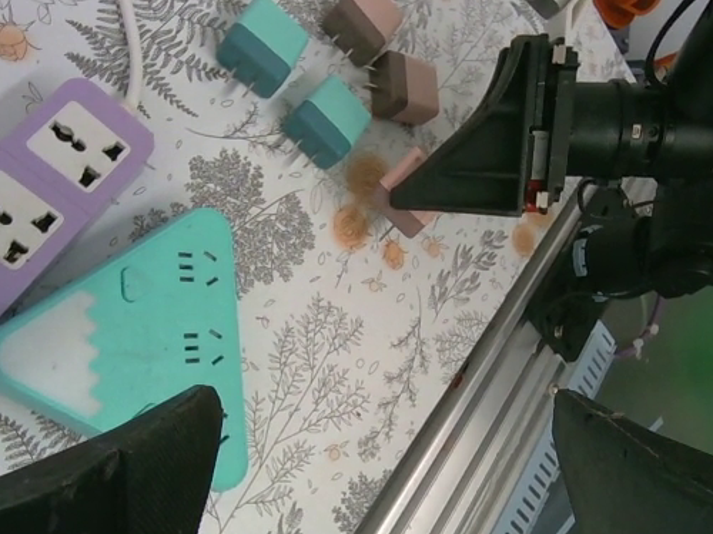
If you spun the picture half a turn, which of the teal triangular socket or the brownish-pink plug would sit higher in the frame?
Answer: The teal triangular socket.
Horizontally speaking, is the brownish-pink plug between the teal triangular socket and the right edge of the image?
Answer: Yes.
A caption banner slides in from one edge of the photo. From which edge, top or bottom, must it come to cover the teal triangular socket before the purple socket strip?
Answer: Bottom.
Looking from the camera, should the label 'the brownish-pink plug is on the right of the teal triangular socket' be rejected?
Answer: No.
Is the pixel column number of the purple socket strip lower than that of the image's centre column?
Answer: Yes.
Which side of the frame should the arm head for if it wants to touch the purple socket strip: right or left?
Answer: Left.
